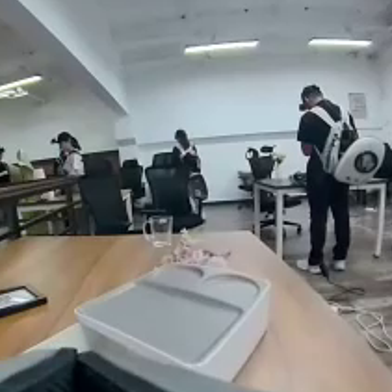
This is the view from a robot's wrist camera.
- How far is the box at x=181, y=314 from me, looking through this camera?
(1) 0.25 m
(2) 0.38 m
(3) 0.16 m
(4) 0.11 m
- (2)
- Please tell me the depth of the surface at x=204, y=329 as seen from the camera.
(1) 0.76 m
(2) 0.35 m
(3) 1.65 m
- (2)
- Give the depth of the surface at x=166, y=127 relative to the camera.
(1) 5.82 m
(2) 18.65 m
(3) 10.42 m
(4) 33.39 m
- (1)
